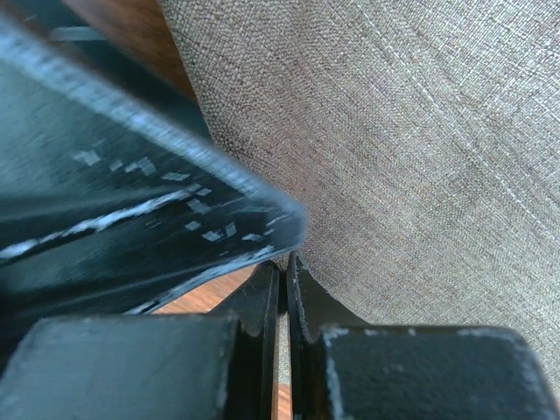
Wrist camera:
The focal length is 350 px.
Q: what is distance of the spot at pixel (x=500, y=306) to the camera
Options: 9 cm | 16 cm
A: 16 cm
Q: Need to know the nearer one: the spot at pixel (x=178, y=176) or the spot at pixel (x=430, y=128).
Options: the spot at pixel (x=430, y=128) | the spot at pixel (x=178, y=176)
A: the spot at pixel (x=178, y=176)
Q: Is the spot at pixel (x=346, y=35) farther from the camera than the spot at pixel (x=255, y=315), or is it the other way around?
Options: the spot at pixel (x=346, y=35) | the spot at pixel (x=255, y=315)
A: the spot at pixel (x=346, y=35)
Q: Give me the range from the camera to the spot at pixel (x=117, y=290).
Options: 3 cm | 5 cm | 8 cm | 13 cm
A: 8 cm
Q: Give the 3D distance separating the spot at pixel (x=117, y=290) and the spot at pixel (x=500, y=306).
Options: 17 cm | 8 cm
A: 17 cm
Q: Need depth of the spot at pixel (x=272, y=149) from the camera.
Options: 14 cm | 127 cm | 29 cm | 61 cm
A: 14 cm
